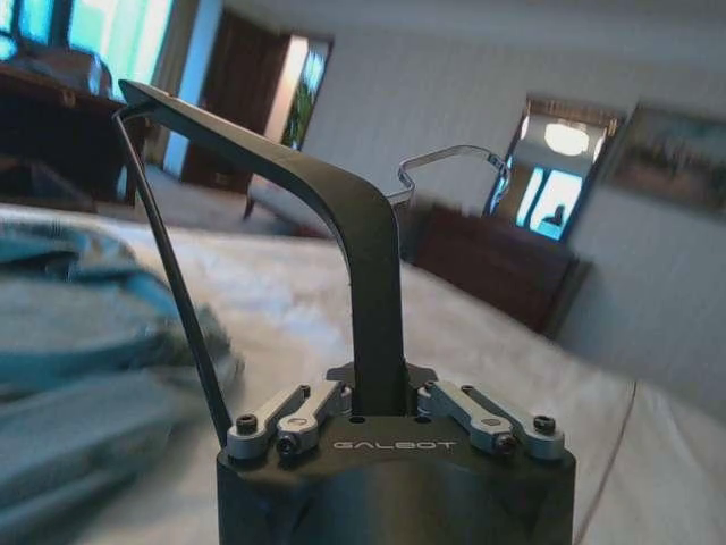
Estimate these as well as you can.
1. Work out how far the spot at (446, 216) is from the camera's viewpoint. (Unit: m) Round it. Number only.
3.4
2. Distance to the spot at (77, 229) exceeds distance to the spot at (171, 468) by how much, in m? Round it. Number only.
0.4
3. how far away is the spot at (77, 229) from the spot at (681, 321)
(Unit: m) Round it. Number only.
3.4
4. I'd like the distance from the camera to the spot at (293, 125). (Unit: m) Round it. Number only.
5.4
5. What's the distance from my viewpoint to the spot at (305, 80), in m? Round it. Number only.
5.1
